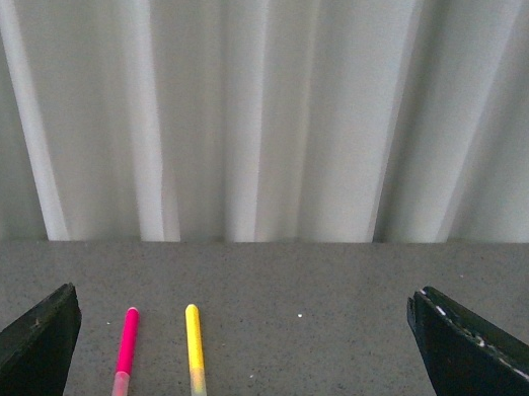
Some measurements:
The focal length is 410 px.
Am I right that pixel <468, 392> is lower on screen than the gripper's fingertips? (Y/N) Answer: Y
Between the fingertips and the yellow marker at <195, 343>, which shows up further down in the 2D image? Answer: the yellow marker at <195, 343>
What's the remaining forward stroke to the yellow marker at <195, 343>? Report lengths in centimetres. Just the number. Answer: 24.3
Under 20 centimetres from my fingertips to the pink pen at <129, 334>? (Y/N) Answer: N
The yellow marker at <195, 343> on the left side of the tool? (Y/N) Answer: Y
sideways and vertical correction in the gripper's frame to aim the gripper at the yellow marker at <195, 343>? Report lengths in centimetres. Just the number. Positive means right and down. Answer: -2.0, 29.4
